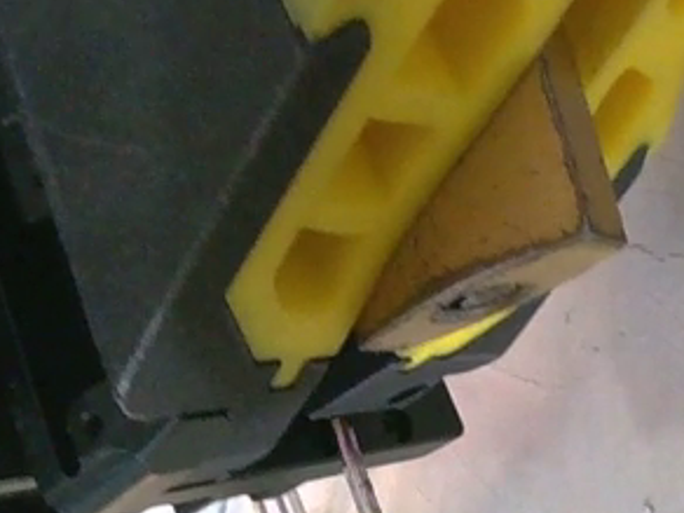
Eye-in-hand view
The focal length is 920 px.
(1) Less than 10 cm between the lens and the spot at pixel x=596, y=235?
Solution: Yes.
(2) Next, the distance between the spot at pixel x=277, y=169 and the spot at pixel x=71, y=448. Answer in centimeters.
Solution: 4.2
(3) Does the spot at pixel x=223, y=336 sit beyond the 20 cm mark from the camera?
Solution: No.
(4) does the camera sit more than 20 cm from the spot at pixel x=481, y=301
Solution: No.
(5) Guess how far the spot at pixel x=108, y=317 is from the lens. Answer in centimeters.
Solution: 8.0
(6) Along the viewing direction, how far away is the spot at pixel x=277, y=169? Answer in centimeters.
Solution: 7.3
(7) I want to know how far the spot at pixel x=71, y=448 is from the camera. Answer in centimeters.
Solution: 9.6
